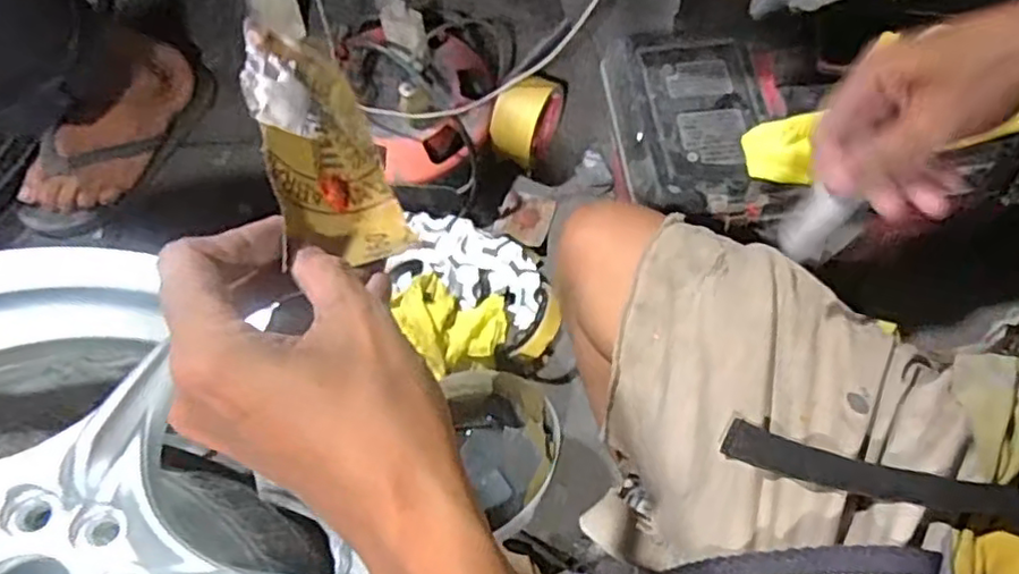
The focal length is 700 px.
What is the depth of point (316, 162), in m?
0.29
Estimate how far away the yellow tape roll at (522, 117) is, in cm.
78.6
